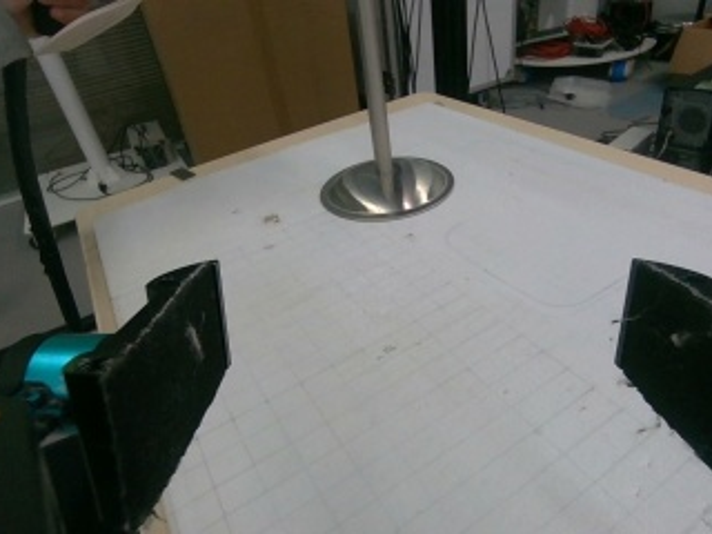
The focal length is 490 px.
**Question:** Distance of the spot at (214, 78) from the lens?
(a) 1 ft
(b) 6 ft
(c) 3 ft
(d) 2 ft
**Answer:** (b)

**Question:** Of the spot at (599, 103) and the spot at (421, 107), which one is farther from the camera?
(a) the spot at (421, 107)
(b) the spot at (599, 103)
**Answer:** (b)

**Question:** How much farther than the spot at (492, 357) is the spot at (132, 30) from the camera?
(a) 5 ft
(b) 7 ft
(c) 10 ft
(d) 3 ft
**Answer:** (b)

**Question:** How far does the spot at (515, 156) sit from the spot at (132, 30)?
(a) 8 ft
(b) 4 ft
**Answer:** (a)

